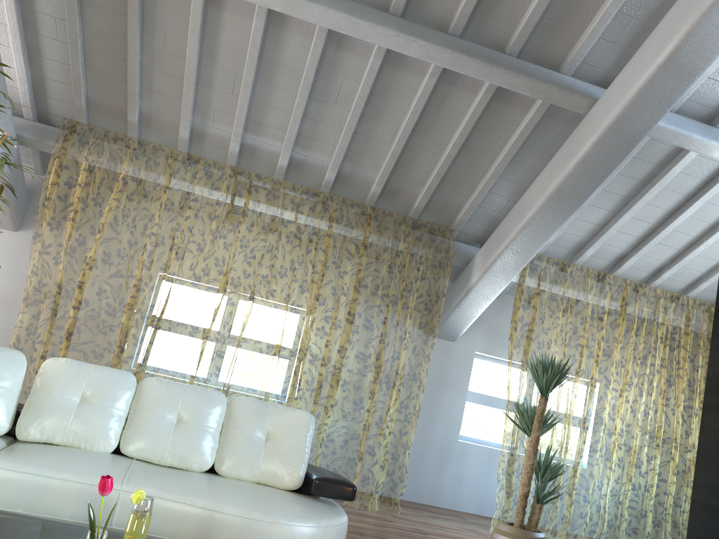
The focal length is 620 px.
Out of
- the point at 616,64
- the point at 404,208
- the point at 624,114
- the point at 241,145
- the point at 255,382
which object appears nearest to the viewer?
the point at 624,114

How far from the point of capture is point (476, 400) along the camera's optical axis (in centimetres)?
663

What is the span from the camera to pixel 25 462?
264cm

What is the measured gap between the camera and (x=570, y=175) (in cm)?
446

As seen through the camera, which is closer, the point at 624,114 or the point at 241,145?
the point at 624,114

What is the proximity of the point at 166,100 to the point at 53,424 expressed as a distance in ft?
9.61

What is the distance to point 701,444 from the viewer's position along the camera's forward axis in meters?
4.69

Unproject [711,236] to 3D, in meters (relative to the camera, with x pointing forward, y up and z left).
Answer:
(5.57, 0.29, -3.15)

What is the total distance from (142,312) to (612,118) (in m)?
8.93

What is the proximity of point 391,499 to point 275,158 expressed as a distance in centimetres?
727

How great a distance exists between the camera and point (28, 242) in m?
5.73

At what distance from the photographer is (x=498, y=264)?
537cm

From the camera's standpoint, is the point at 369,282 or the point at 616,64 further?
the point at 369,282

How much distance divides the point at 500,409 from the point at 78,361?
15.3 ft

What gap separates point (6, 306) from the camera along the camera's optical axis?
18.4 ft

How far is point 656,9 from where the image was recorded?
4006 millimetres

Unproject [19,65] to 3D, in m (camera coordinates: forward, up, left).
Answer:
(4.81, 1.58, 2.63)

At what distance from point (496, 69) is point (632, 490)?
1040 cm

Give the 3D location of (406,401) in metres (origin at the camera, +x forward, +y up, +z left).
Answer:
(11.21, -2.38, -0.85)

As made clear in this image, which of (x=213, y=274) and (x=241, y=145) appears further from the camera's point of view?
(x=213, y=274)

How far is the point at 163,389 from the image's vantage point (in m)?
3.27

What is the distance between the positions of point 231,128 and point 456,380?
337 centimetres

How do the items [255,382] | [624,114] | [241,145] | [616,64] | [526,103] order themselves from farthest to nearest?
[255,382], [241,145], [526,103], [616,64], [624,114]
